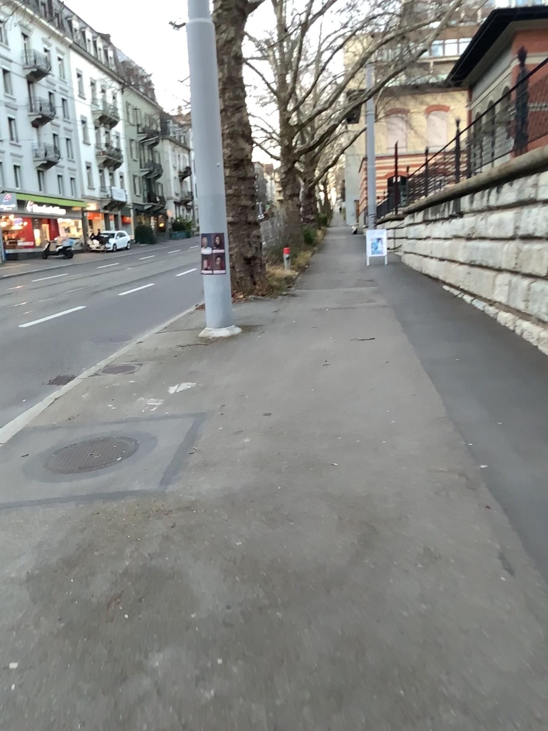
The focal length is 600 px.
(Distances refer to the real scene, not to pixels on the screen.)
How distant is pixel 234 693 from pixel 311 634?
0.40m

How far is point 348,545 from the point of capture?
297cm

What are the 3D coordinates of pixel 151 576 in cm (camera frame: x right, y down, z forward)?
(-57, 103, 285)

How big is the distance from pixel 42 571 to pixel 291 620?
1333 mm

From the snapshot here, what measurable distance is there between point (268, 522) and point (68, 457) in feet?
6.43

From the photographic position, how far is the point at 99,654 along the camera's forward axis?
2346 millimetres

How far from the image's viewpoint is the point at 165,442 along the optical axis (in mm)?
4586

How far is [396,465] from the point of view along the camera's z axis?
12.7ft

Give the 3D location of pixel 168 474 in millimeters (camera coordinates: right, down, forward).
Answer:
(-698, 779, 4035)

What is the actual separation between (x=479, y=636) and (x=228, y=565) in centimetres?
117

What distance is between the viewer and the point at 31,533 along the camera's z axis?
11.2 feet

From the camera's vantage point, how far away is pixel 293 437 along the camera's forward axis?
4488 millimetres

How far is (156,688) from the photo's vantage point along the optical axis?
7.01 ft

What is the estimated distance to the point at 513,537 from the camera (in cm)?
291

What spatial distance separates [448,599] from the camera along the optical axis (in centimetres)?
248

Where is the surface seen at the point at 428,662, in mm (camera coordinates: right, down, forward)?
(553, 1085, 2148)

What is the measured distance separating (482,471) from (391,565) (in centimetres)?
119
